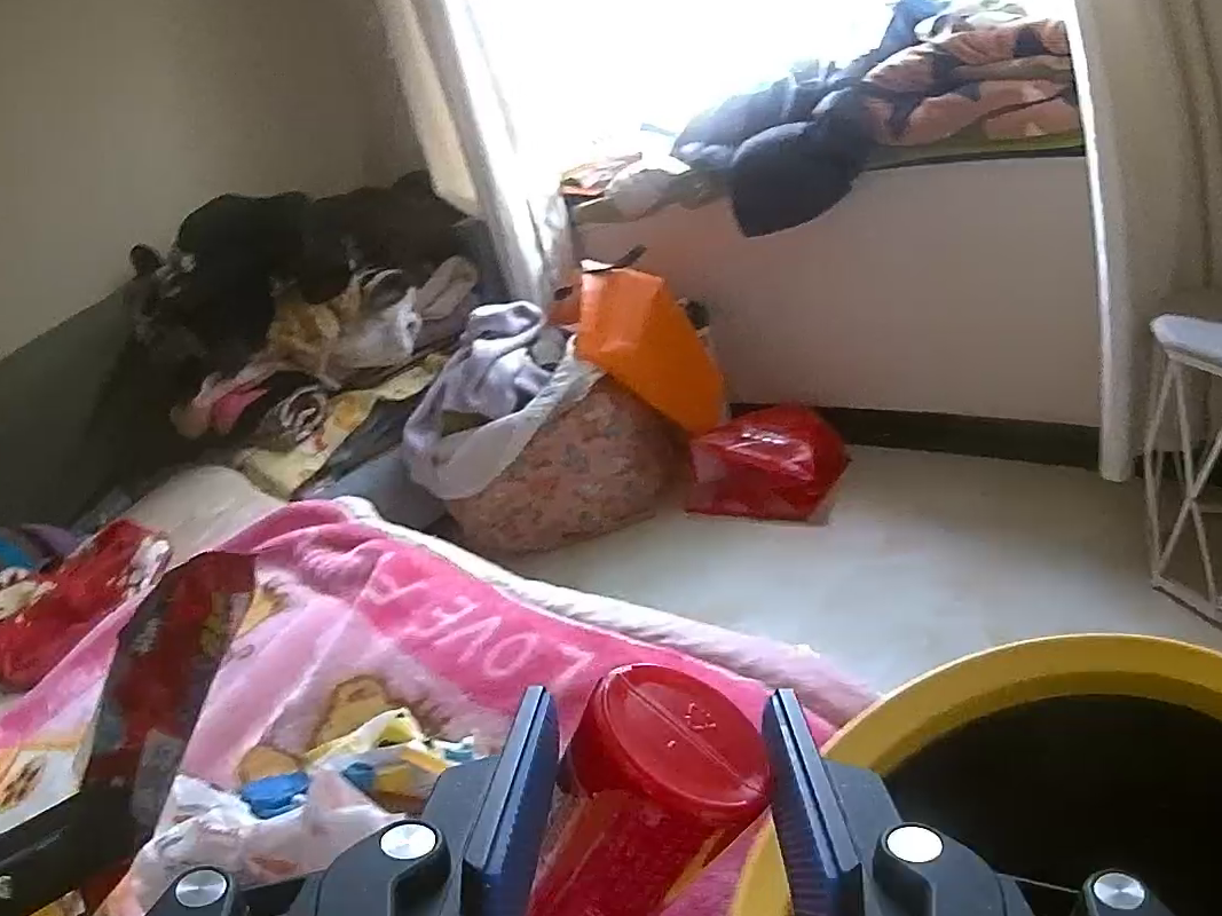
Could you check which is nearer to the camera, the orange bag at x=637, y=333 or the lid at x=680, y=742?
The lid is closer to the camera.
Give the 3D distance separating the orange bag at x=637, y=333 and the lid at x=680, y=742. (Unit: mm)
Looks like 1455 millimetres.
